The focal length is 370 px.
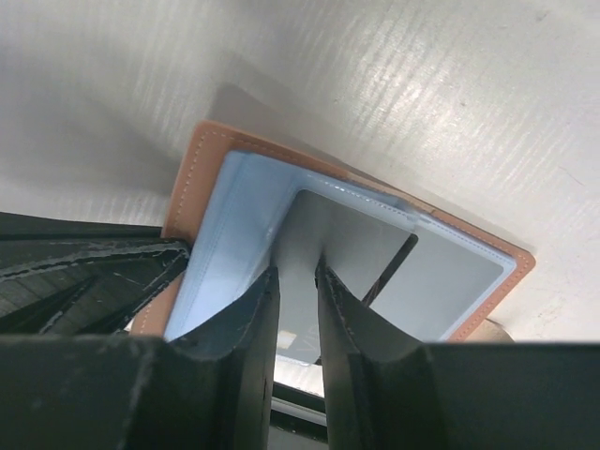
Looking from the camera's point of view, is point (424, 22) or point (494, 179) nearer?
point (424, 22)

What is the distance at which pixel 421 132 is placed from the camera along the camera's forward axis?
142 mm

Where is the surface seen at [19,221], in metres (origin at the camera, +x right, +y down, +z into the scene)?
(-0.084, -0.002, 0.108)

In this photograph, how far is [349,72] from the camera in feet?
0.430

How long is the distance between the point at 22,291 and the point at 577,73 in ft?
0.630

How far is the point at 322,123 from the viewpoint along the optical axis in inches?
5.54

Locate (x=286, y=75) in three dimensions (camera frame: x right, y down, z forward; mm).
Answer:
(-5, -56, 132)

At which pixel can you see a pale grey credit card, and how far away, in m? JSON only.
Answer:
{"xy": [343, 239], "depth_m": 0.153}

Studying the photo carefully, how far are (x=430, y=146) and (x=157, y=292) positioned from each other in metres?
0.120

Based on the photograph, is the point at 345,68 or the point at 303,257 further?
the point at 303,257

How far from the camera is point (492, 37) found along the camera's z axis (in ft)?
0.408

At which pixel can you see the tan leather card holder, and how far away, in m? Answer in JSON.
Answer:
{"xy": [191, 170], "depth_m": 0.128}

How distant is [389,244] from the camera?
0.158 metres

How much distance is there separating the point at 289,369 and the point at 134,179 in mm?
134

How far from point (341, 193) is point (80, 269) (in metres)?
0.093

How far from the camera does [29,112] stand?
140mm

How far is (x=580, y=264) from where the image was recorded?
0.563 ft

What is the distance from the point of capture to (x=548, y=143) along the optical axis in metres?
0.143
